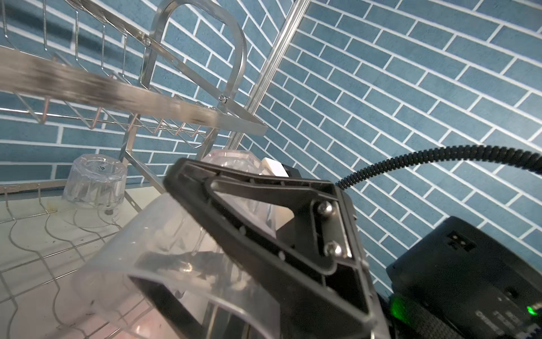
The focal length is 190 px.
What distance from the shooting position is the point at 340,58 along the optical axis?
22.39 inches

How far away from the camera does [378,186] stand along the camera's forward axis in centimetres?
55.4

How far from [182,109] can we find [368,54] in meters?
0.626

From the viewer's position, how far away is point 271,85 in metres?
0.670

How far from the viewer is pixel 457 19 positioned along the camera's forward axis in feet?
1.491

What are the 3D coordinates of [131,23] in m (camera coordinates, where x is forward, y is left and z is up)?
(0.337, 0.234, 0.267)

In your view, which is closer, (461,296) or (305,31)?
(461,296)

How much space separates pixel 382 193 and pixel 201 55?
596 millimetres

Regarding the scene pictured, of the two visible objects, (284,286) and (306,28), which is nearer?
(284,286)

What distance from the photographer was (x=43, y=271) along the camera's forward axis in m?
0.281

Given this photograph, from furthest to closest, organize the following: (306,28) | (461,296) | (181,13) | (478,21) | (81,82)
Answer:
(306,28), (478,21), (181,13), (461,296), (81,82)

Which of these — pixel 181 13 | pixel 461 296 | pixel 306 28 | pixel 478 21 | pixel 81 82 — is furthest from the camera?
pixel 306 28

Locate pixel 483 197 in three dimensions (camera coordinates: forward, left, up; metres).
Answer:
(0.460, -0.533, -0.028)

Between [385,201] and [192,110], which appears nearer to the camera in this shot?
[192,110]

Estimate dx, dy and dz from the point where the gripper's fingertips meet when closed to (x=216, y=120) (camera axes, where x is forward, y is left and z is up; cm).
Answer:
(4.3, 3.4, 9.4)

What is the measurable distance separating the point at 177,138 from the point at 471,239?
0.607 meters

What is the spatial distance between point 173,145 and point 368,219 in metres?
0.619

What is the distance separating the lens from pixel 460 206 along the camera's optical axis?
48.0 cm

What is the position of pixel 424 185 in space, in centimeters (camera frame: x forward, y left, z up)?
(50.7, -43.0, -0.1)

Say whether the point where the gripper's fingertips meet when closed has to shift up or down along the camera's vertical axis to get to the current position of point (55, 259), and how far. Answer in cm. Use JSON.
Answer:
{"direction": "down", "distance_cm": 5.8}

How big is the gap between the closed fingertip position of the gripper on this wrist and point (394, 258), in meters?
0.612

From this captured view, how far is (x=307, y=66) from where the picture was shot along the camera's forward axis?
0.612 metres

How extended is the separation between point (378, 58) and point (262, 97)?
1.188ft

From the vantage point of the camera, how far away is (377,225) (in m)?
0.563

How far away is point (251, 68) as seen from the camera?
24.15 inches

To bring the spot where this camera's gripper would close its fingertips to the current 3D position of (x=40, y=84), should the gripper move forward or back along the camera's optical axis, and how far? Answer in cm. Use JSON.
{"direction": "back", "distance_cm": 3.4}

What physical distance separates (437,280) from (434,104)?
560 mm
